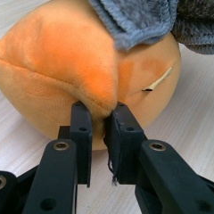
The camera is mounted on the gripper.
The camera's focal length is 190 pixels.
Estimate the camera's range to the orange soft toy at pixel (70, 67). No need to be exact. approximately 3 inches
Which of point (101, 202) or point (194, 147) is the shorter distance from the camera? point (101, 202)
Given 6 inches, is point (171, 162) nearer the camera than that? yes
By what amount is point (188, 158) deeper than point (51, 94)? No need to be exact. approximately 3 inches
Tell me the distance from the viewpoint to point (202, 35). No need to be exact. approximately 5 inches
